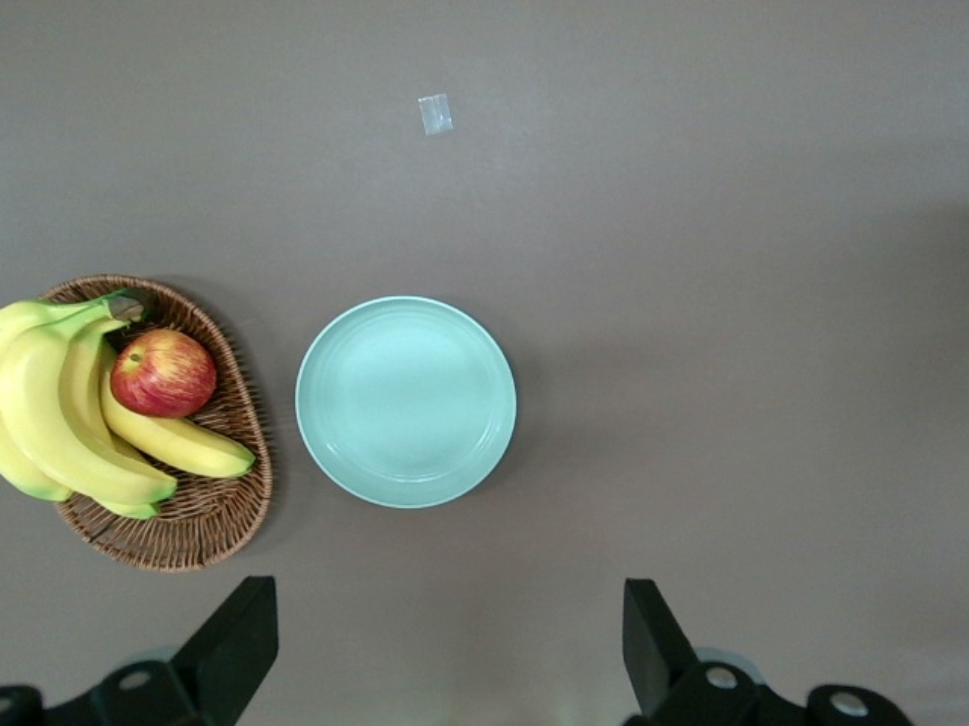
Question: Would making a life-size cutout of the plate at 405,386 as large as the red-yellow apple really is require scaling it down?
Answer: Yes.

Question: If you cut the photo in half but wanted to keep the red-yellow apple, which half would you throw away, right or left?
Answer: Right.

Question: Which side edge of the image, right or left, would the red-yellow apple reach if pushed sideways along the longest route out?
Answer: Right.

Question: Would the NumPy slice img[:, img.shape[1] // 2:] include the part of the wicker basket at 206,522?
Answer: No.

